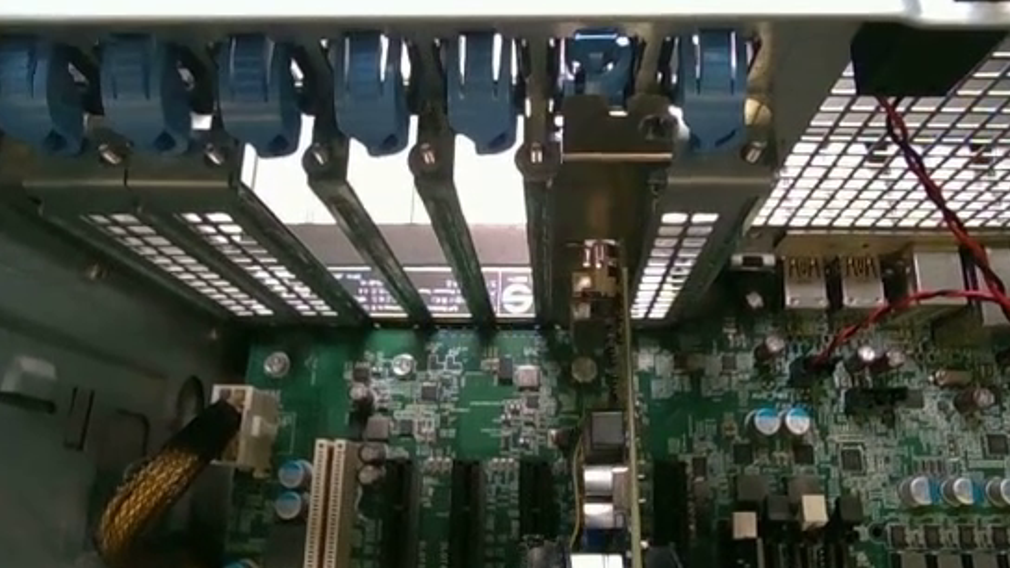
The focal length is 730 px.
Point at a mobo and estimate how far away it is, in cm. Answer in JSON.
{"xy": [875, 433], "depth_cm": 22.7}
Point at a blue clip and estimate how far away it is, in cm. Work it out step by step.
Position in the image: (375, 90)
Edge pixels: (335, 96), (406, 91)
Size in the image = sqrt((406 - 335)^2 + (96 - 91)^2) = 71 px
Real size: about 1.2 cm
Depth = focal length * real size / size in the image = 730 * 1.2 / 71 = 12.3 cm
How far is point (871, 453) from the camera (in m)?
0.23
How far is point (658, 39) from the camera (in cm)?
12.8
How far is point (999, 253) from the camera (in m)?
0.21
